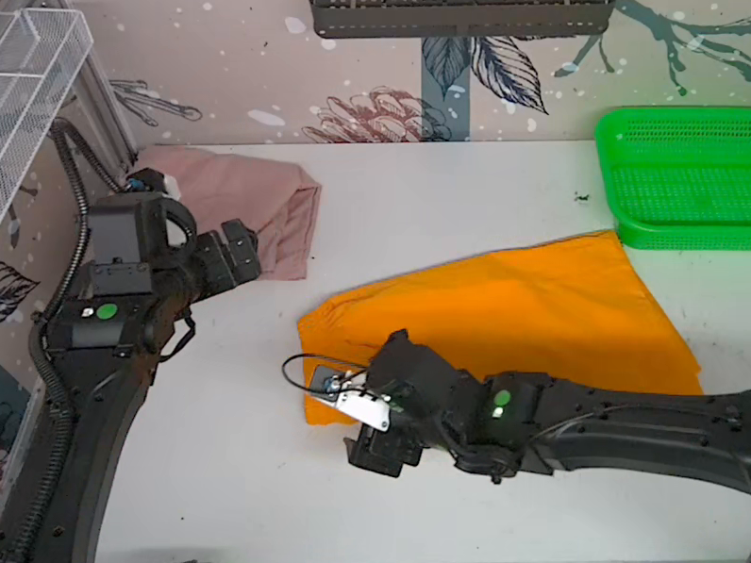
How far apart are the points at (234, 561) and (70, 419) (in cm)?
42.8
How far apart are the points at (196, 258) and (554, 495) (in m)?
0.52
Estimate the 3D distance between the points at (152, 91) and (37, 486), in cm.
85.3
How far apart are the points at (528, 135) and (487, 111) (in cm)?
8.9
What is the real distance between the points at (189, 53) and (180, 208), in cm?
57.5
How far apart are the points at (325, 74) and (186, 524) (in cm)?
68.8
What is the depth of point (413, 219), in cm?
112.2
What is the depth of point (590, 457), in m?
0.54
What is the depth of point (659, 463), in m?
0.50
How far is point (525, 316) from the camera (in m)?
0.98
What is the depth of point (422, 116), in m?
1.23
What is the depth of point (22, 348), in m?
0.99
